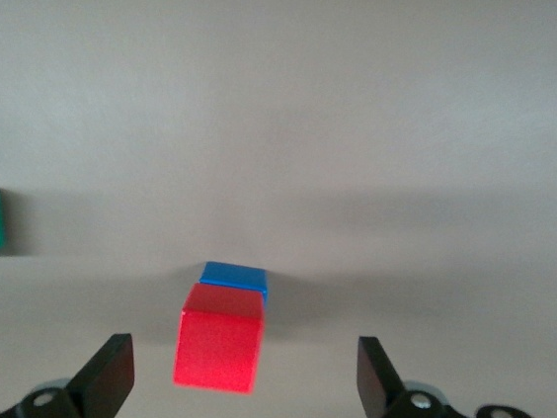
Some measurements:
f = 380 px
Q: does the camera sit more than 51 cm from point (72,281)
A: No
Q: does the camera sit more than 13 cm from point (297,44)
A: Yes
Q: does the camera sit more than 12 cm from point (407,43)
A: Yes
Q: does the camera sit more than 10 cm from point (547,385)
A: Yes
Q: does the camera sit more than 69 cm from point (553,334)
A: No
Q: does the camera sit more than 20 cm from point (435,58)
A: Yes
